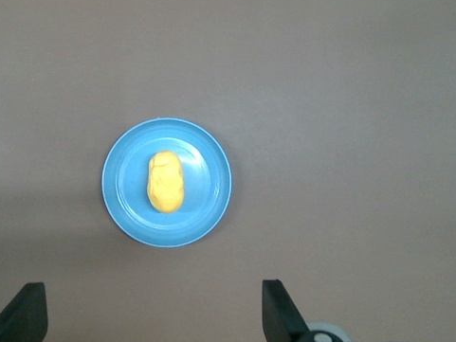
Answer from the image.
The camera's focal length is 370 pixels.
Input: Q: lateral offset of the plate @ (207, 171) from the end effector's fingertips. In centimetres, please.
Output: Right: 5.9 cm
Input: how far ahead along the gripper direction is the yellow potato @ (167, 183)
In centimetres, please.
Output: 35.7 cm
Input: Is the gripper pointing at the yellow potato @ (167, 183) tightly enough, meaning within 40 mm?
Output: Yes
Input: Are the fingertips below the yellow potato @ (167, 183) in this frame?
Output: Yes
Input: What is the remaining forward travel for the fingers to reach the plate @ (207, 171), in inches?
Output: 16.1 in
